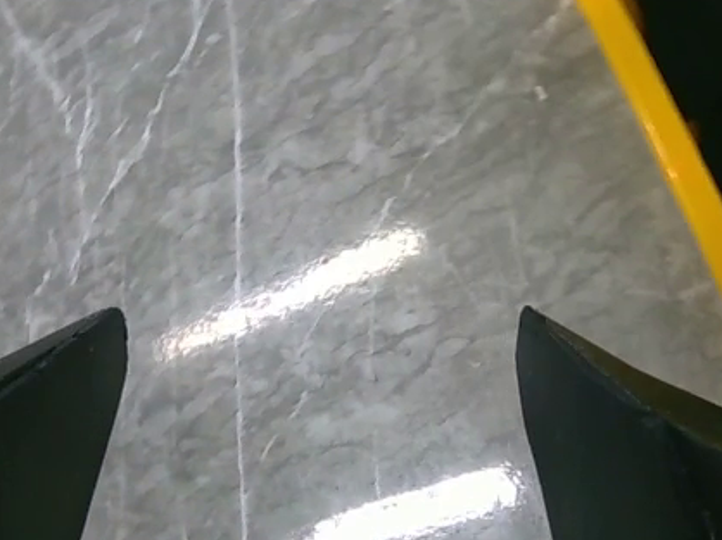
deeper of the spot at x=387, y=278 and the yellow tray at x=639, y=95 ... the spot at x=387, y=278
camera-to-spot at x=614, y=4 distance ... 0.236 m
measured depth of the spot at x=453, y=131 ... 0.318 m
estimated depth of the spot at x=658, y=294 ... 0.290 m
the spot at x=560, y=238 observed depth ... 0.303 m
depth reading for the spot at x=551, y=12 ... 0.302 m
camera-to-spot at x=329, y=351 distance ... 0.341 m
